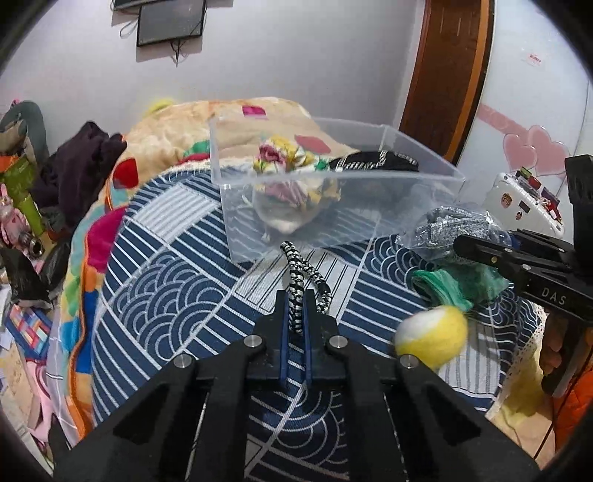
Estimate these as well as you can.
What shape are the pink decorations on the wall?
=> They are heart-shaped.
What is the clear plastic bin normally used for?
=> Storing things
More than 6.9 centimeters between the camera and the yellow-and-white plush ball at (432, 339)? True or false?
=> True
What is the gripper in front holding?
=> A black-and-white braided rope
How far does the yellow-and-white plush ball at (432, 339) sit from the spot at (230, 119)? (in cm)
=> 27.4
